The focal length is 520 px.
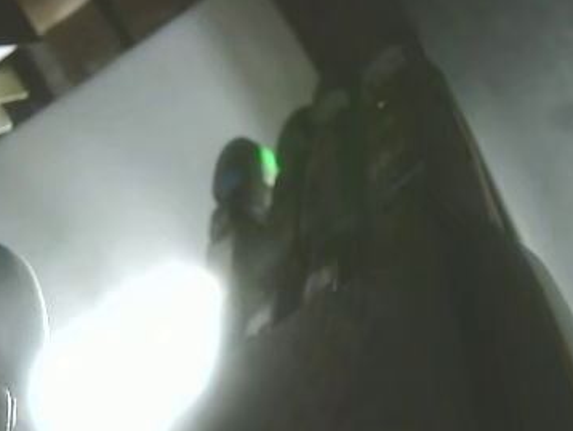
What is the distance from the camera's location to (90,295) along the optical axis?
504 millimetres

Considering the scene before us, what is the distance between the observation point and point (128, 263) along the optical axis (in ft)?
1.590

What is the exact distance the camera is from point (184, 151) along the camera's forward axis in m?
0.441

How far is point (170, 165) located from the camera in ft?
1.468

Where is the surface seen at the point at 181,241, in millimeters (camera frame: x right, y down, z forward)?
(-94, 23, 467)

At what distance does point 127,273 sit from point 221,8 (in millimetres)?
248

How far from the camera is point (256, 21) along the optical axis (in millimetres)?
431

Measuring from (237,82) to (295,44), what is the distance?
6.6 cm

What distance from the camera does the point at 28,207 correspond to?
1.597 feet

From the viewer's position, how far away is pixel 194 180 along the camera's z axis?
44.7cm

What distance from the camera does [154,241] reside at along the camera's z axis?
47.2 cm

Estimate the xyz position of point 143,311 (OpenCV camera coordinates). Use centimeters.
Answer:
(-13.8, 9.3, 49.8)

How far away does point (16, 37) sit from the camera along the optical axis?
31.3 centimetres

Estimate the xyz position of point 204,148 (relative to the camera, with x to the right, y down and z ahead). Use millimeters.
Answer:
(-69, -56, 438)
